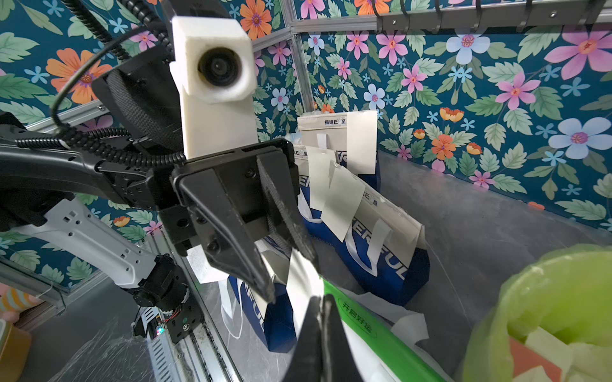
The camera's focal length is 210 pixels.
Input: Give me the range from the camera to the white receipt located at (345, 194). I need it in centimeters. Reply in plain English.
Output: Around 38.3cm.
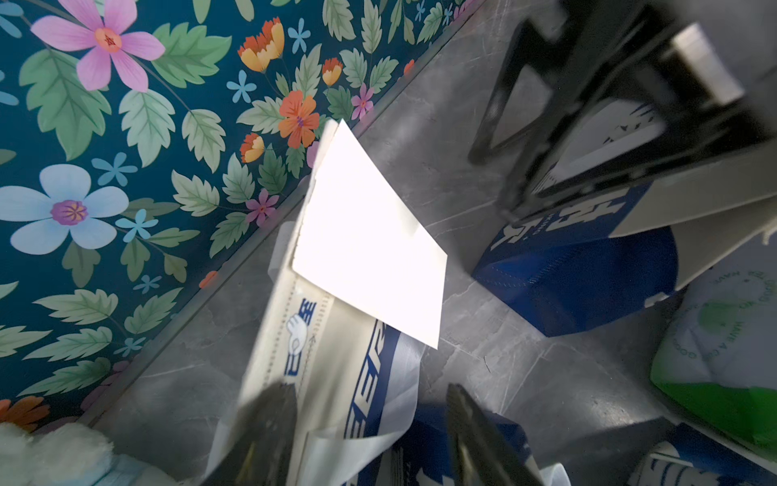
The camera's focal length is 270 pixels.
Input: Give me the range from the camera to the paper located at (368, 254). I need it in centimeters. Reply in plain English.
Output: Around 14.7cm.
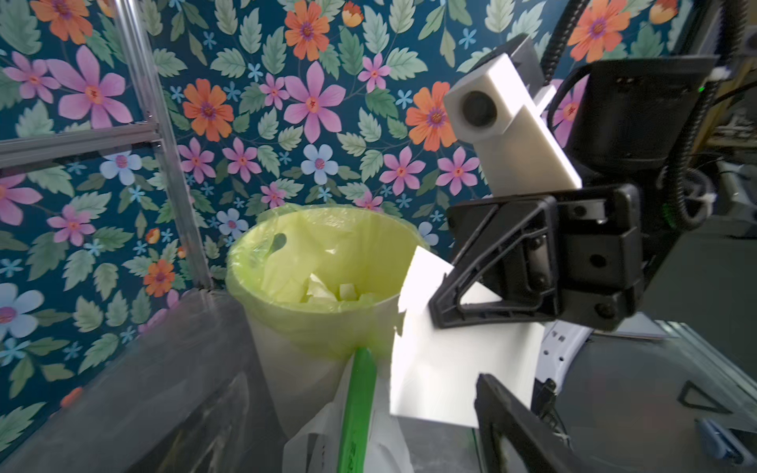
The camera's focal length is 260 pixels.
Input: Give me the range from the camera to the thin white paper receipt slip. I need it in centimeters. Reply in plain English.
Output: Around 13.9cm.
